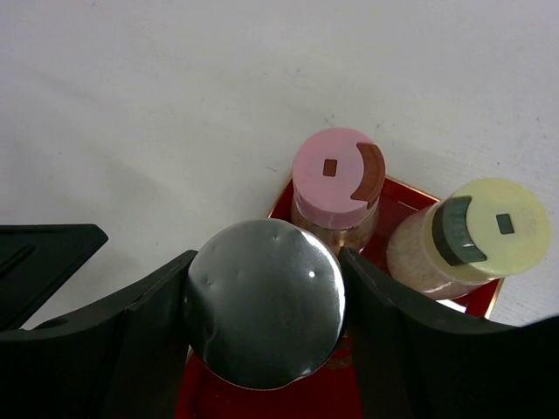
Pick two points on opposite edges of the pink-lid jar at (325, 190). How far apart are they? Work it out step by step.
Physical size ≈ 4.2 cm
Edges: (294, 189), (380, 192)
Size in the image = sqrt((380 - 294)^2 + (192 - 189)^2) = 86 px
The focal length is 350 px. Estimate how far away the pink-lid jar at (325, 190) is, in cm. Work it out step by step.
Distance from the camera = focal length * physical size / size in the image = 350 * 4.2 / 86 = 17.1 cm
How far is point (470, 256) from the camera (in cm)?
15.3
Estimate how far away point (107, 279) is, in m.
0.283
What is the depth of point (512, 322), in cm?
24.1
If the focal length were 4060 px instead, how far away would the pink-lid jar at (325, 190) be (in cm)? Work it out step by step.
Distance from the camera = focal length * physical size / size in the image = 4060 * 4.2 / 86 = 198.3 cm
